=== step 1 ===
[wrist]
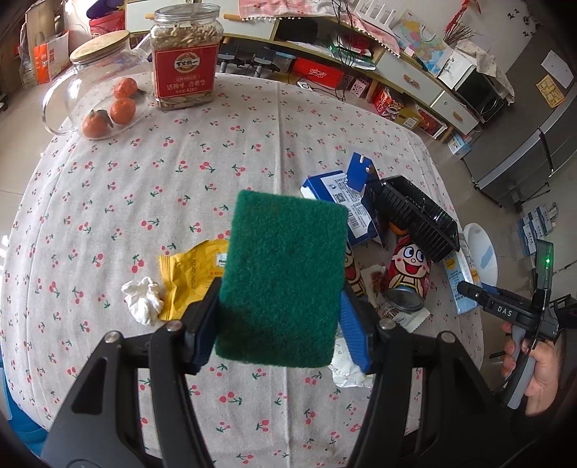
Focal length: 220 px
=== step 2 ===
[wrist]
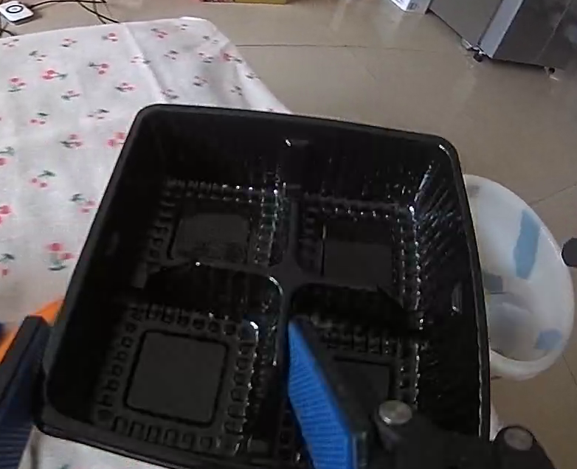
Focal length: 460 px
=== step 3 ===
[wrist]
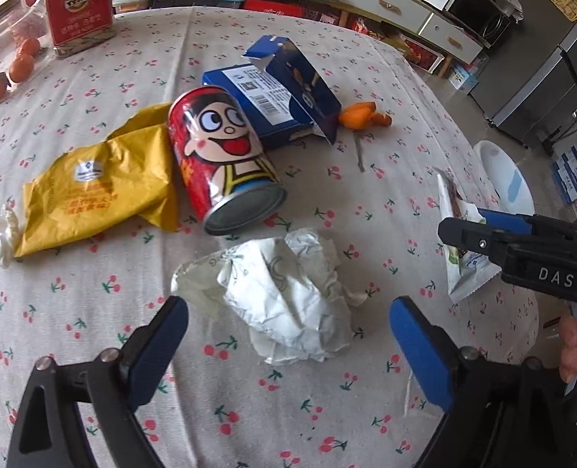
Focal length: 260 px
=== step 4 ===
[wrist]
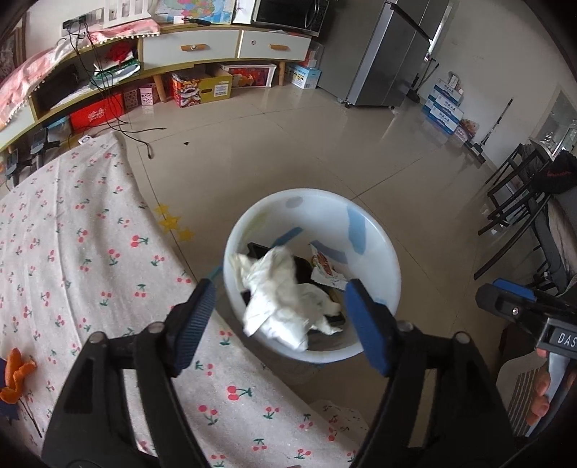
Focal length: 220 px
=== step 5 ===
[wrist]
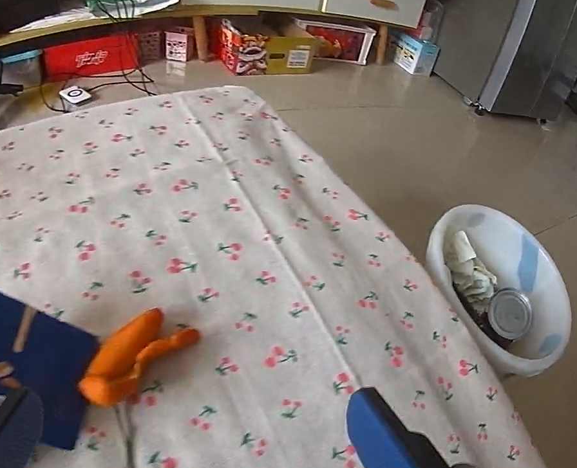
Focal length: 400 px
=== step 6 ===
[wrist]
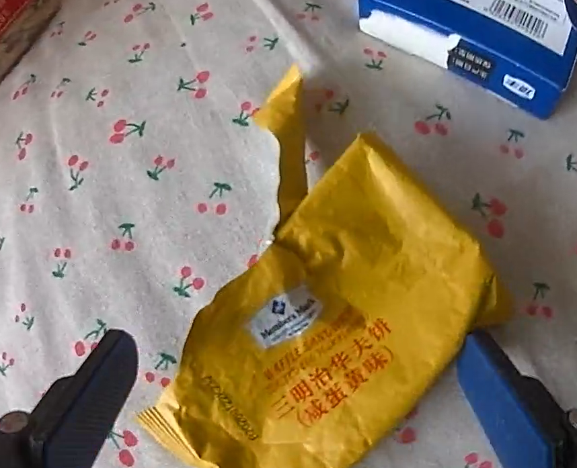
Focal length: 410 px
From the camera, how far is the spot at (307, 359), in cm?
11.5
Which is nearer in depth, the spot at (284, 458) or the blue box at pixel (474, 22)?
spot at (284, 458)
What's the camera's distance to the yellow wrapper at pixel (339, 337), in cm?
11.5
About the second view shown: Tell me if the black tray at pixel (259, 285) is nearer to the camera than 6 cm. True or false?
False
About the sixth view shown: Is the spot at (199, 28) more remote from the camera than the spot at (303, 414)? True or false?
True
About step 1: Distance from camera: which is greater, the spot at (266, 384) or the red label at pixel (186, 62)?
red label at pixel (186, 62)
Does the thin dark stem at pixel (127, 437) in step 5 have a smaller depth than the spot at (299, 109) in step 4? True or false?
True
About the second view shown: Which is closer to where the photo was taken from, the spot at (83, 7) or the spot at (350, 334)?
spot at (350, 334)
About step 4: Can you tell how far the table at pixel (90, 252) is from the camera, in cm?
14.7
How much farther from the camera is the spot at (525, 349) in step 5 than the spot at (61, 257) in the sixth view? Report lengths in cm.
22.8
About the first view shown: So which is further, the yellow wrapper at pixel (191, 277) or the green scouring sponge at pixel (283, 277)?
yellow wrapper
